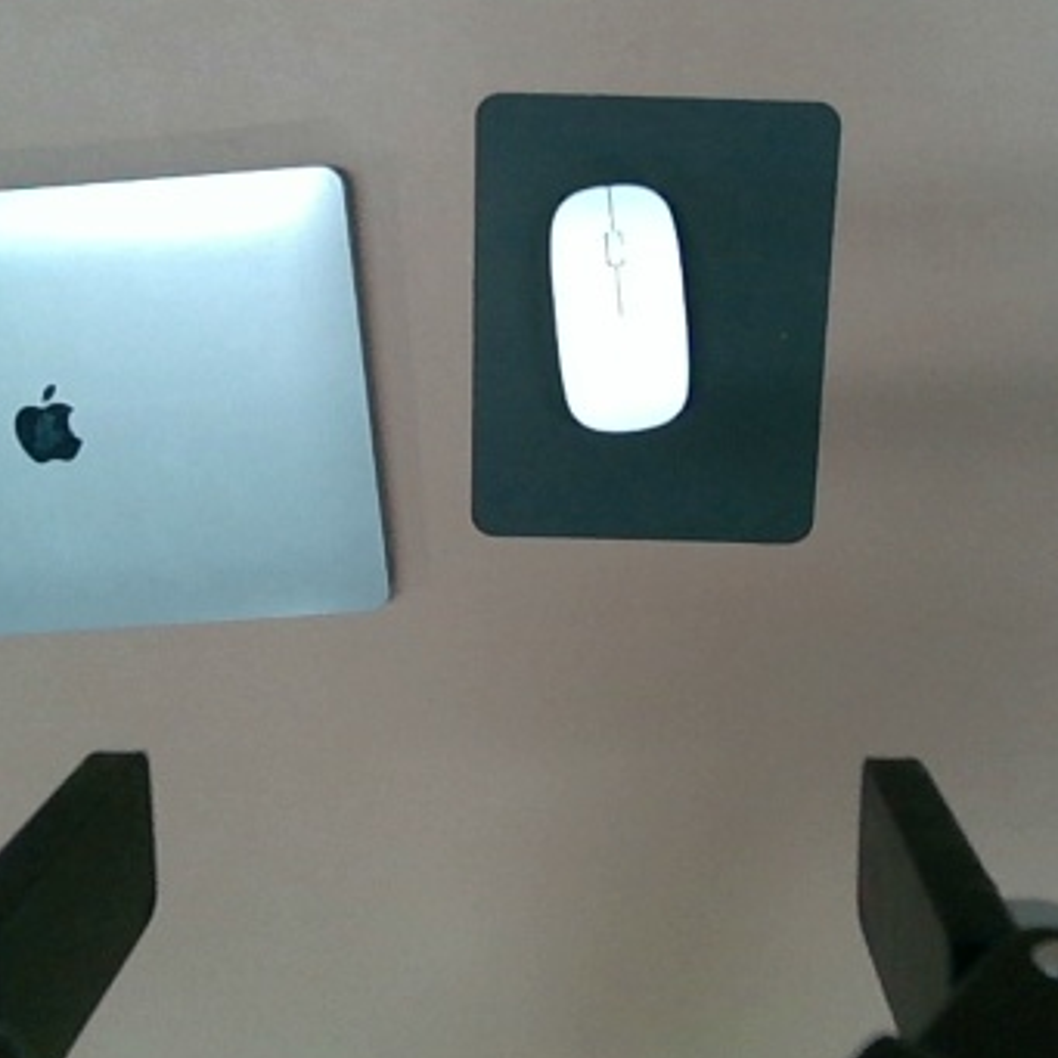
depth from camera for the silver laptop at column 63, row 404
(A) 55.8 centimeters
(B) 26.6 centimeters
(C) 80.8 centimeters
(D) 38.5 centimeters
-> (A)
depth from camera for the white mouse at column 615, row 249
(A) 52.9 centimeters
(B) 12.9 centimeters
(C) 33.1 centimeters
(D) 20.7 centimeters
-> (A)
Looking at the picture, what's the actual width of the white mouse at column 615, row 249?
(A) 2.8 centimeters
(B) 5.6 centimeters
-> (B)
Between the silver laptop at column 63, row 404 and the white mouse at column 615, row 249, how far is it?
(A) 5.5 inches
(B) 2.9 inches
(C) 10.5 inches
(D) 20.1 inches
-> (C)
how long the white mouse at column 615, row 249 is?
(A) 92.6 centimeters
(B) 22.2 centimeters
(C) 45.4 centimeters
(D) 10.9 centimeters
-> (D)
